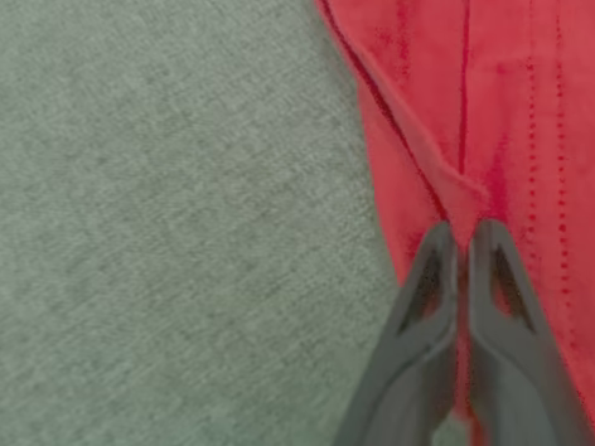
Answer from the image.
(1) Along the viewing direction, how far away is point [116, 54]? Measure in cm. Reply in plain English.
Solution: In camera coordinates, point [116, 54] has a depth of 16.4 cm.
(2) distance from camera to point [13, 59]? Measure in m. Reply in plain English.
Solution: The camera is separated from point [13, 59] by 0.171 m.
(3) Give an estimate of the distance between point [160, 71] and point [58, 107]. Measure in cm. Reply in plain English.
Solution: The estimated distance from point [58, 107] to point [160, 71] is 2.4 cm.
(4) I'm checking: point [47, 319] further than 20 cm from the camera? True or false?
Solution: false
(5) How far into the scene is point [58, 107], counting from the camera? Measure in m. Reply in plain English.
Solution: From where the picture was taken, point [58, 107] is about 0.159 m away.
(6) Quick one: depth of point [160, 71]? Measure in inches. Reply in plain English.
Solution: Looking through the camera, point [160, 71] is about 6.2 in away.
